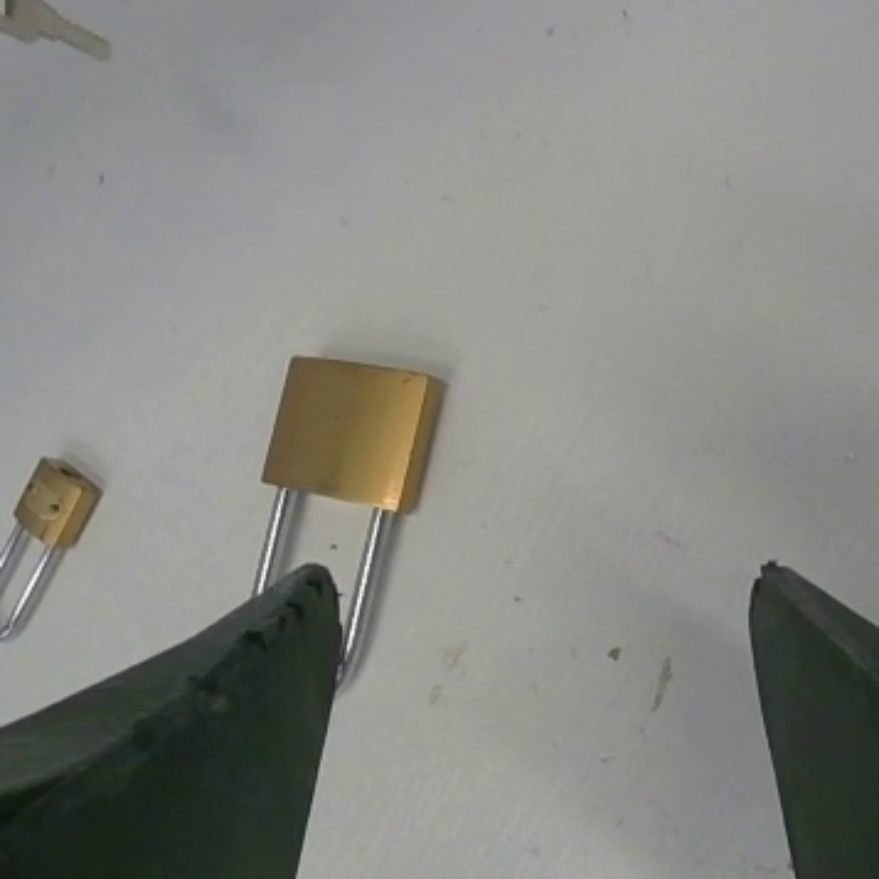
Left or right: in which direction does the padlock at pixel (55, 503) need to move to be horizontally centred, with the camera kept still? Right
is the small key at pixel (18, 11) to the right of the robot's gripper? No
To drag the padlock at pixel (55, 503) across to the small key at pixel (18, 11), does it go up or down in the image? Up
